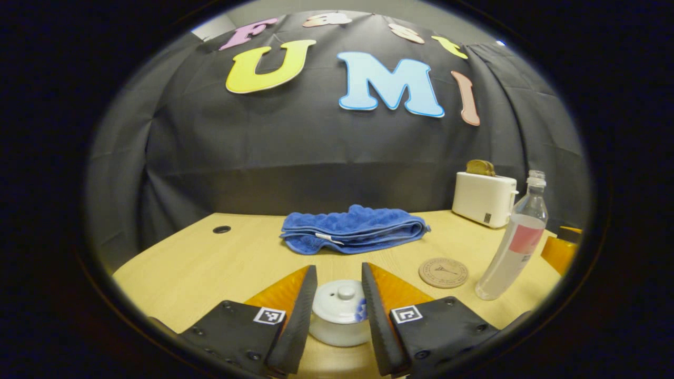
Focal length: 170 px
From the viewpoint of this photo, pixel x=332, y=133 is 49.9 cm away.
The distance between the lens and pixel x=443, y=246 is 32.0 cm.
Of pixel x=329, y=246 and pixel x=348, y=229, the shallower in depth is pixel x=329, y=246.
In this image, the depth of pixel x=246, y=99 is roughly 44.6 cm.
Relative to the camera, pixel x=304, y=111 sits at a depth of 48.0 cm.
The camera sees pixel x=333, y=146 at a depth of 50.8 cm.
